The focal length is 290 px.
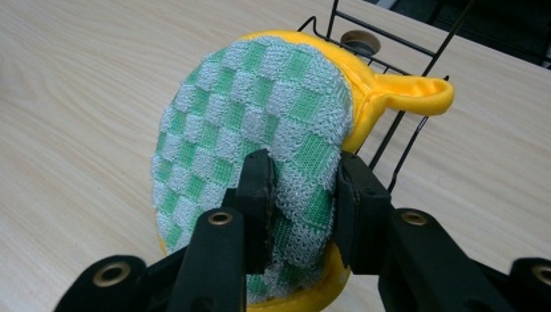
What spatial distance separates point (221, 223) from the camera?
6.7 centimetres

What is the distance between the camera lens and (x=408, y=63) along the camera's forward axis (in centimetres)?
34.4

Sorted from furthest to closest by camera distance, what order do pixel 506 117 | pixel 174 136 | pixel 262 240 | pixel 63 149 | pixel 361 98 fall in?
1. pixel 506 117
2. pixel 63 149
3. pixel 174 136
4. pixel 361 98
5. pixel 262 240

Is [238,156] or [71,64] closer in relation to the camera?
[238,156]

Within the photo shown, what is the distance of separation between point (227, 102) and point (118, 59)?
11.65 inches

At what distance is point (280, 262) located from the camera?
8.9 centimetres

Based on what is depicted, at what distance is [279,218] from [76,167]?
0.849 ft

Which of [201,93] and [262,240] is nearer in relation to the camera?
[262,240]

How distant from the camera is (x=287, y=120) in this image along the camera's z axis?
9.3 centimetres

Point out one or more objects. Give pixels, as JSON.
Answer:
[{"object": "wire dish rack", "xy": [398, 39]}]

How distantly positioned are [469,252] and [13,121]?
44.5cm

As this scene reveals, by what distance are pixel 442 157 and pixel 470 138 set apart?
0.138ft

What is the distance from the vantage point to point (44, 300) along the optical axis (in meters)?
0.212

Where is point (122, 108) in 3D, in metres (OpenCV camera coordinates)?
(-0.161, -0.050, 0.302)

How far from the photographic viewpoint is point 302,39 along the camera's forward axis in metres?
0.119

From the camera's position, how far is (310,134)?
0.292ft

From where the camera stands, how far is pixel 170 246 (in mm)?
121

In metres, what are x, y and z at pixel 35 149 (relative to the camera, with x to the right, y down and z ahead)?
(-0.232, -0.006, 0.276)
